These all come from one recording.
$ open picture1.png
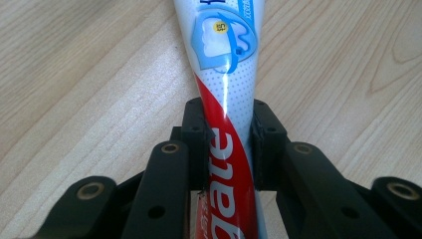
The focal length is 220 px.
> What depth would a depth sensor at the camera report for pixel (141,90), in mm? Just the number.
118
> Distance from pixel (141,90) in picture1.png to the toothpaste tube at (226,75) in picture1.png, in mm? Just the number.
55
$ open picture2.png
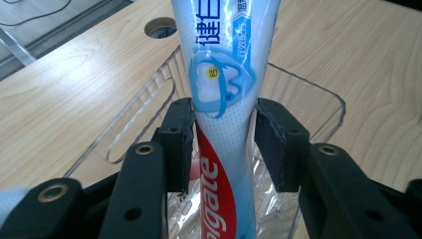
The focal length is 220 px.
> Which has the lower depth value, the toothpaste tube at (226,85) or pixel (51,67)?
toothpaste tube at (226,85)
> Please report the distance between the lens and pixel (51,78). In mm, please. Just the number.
264
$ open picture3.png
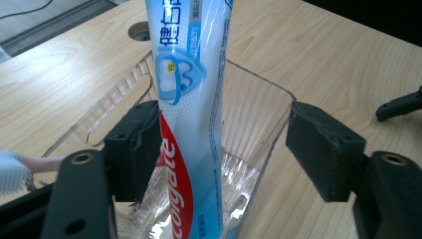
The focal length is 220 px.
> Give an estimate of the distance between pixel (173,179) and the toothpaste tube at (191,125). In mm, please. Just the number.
35
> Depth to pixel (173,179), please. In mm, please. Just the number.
122
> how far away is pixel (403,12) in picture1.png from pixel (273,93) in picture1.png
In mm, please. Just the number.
107
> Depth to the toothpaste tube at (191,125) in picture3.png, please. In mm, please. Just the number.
111
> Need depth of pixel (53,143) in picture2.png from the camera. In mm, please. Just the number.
218
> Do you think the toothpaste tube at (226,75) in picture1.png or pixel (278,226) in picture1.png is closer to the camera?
toothpaste tube at (226,75) in picture1.png
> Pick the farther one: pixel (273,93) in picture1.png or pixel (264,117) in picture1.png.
pixel (273,93) in picture1.png
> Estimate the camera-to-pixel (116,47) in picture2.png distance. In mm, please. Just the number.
289
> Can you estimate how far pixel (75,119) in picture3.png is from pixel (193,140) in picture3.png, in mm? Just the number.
183
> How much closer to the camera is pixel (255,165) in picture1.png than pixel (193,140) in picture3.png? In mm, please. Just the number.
27
